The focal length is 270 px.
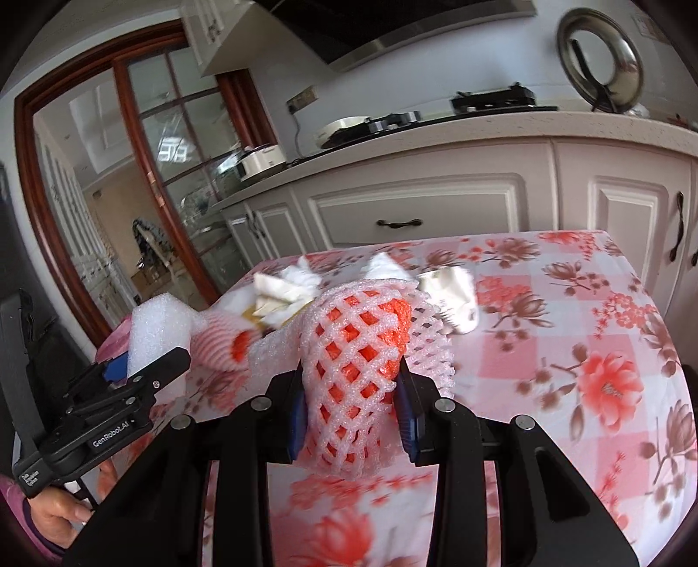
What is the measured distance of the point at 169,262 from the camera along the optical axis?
2306 mm

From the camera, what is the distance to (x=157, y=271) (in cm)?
440.4

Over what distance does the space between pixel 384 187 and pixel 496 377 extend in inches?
19.41

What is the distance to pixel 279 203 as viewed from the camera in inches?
35.33

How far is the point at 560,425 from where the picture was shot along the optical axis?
0.447 ft

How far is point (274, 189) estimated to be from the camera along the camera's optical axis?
0.859 meters

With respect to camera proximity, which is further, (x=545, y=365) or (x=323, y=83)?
(x=323, y=83)

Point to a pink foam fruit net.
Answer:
(354, 371)

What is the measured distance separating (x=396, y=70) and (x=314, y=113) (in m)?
0.547

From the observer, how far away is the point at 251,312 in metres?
0.397

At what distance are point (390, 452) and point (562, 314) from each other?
241 millimetres

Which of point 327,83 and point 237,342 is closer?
point 237,342

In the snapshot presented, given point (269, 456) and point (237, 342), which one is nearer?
point (269, 456)

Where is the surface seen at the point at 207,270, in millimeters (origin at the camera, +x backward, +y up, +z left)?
(-1469, 106, 880)

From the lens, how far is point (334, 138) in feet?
2.677

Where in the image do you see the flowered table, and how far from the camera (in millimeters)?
[567, 327], 204 millimeters

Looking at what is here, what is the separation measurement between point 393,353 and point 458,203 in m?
0.471

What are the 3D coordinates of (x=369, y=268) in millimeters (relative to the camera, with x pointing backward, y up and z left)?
(-301, 23, -19)

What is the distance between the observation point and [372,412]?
95mm
